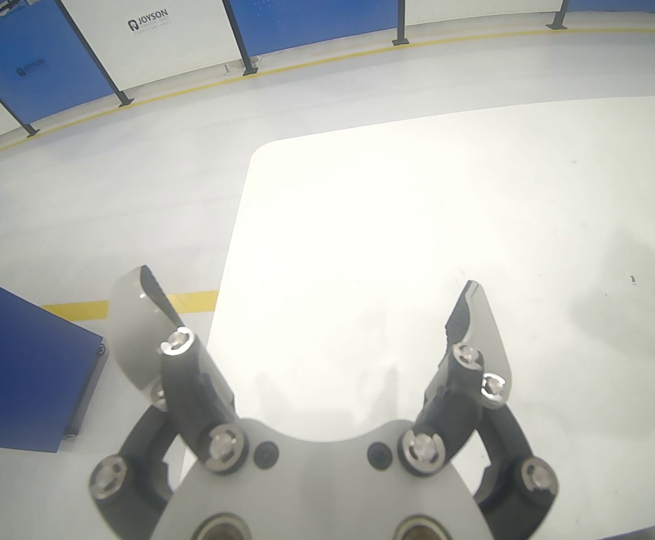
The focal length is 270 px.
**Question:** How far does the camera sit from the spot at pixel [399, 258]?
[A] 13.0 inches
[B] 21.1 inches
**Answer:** A

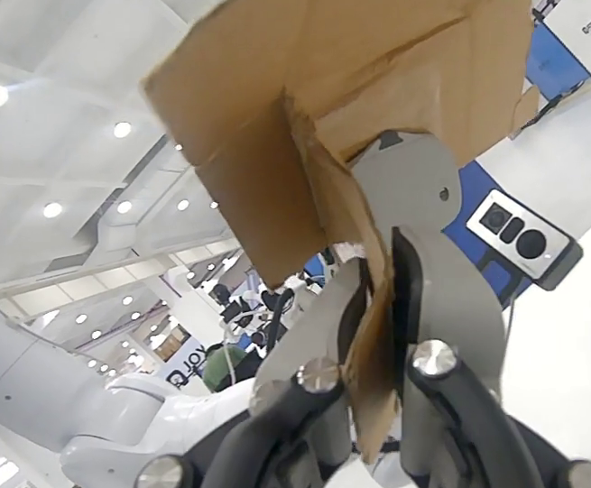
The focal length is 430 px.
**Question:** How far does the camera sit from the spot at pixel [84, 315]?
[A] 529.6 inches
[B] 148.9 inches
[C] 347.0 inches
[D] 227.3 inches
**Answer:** D

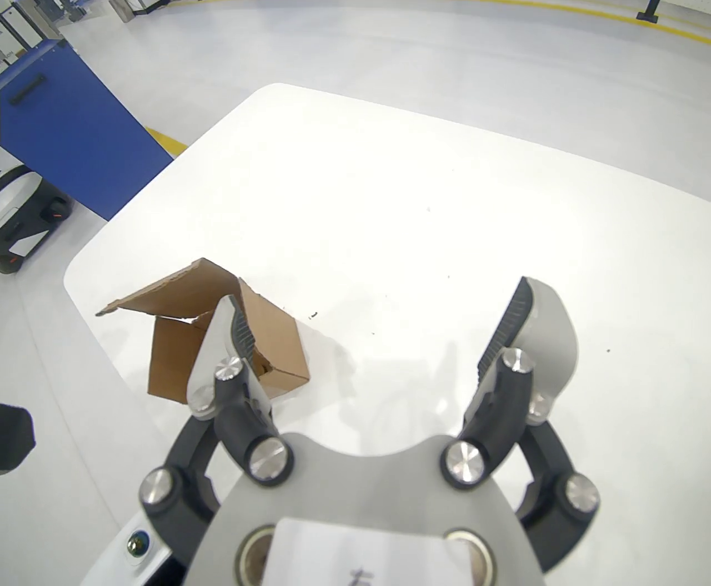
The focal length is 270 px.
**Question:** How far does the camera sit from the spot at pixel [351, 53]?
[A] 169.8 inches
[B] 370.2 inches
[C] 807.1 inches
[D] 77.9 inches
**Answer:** D

